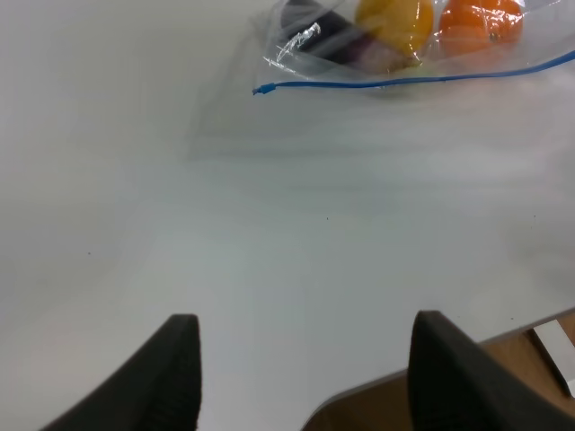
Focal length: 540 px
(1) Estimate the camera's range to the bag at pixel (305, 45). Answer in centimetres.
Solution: 54.5cm
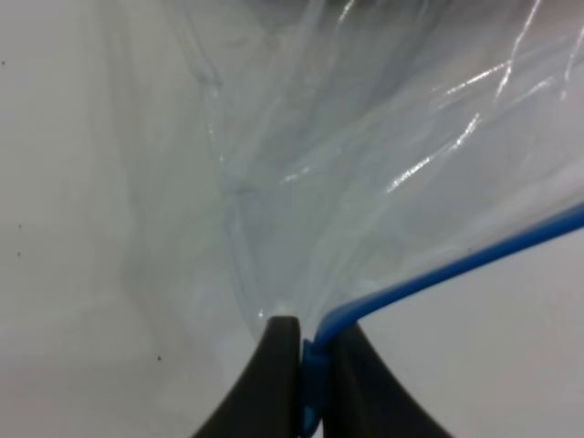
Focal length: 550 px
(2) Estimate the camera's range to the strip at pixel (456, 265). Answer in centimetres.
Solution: 18.0cm
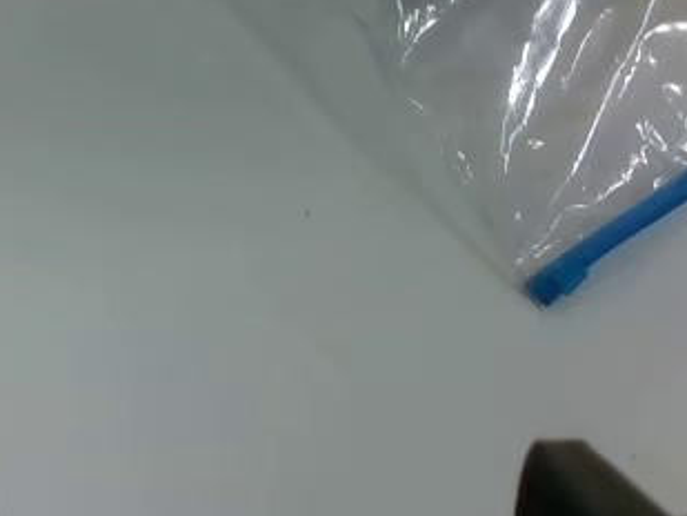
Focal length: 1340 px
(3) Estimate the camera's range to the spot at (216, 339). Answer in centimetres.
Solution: 42.2cm
